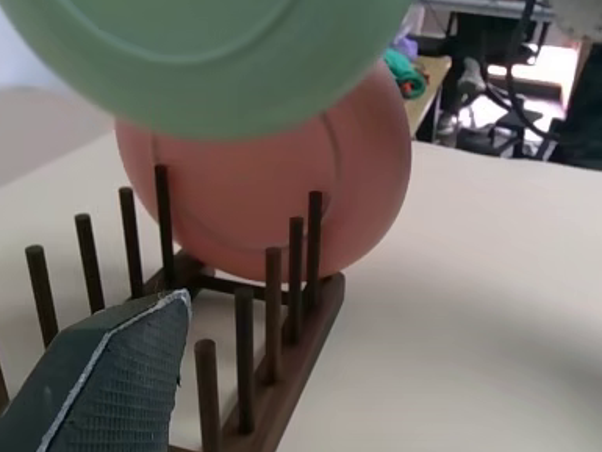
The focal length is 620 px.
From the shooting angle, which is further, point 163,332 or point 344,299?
point 344,299

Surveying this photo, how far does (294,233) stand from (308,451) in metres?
0.116

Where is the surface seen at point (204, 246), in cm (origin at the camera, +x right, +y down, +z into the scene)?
(-6.5, 1.5, 42.0)

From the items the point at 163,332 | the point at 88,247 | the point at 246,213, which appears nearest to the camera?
the point at 163,332

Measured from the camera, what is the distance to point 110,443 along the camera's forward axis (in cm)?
7.2

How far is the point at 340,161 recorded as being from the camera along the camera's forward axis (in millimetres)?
356

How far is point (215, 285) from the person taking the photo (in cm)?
42.0

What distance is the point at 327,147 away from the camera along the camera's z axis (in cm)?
35.5

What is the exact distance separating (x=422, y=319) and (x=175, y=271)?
6.50 inches

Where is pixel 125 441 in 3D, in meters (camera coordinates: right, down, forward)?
(-0.021, 0.027, 0.076)

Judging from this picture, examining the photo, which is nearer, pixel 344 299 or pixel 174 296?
pixel 174 296

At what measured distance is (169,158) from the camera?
396mm

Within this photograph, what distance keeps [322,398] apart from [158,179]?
17.0 cm

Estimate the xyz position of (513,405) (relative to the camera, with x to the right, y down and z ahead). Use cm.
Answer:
(11.7, 10.0, 32.9)

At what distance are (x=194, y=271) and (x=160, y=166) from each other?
76 millimetres

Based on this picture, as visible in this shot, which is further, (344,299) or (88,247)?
(344,299)

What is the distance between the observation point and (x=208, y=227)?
1.351ft

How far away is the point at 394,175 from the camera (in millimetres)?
364

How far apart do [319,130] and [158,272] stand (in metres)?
0.146

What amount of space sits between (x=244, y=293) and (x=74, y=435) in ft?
0.709

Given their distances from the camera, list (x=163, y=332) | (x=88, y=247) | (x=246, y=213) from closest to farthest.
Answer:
(x=163, y=332)
(x=88, y=247)
(x=246, y=213)

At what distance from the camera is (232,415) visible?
0.974 ft

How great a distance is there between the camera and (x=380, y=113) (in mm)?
344
